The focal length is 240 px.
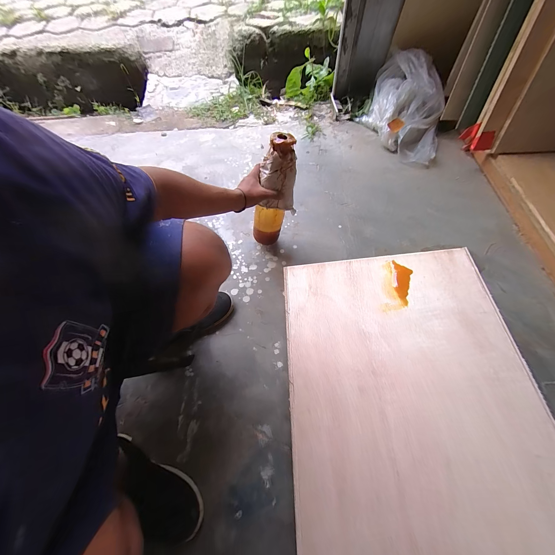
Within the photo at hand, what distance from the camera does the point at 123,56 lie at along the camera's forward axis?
4.388 ft

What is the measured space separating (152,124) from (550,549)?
1.754 meters

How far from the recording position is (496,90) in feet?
2.720

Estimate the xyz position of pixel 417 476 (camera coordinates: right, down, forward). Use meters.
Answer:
(0.221, 0.315, 0.372)

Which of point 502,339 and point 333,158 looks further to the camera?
point 333,158

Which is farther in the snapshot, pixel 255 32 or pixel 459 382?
pixel 255 32

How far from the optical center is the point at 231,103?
124.0cm

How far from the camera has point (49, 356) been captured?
17.2 cm

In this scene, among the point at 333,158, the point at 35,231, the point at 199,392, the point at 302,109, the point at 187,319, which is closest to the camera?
the point at 35,231

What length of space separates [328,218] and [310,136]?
0.495m

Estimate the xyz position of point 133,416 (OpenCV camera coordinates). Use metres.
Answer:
(-0.346, 0.335, 0.567)

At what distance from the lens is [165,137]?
3.686ft

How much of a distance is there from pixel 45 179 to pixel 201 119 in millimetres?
1294

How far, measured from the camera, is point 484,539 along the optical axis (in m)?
0.324

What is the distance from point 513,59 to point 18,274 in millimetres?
1313

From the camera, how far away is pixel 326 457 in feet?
1.319

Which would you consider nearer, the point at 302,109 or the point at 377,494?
the point at 377,494

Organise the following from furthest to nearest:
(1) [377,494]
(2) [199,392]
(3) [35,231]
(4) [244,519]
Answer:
(2) [199,392], (4) [244,519], (1) [377,494], (3) [35,231]

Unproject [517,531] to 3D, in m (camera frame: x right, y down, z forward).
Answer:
(0.330, 0.349, 0.324)

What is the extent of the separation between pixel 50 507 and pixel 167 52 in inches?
76.76

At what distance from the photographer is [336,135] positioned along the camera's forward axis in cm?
107.9

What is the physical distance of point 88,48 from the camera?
1.297m

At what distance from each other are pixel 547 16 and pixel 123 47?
1.844 m
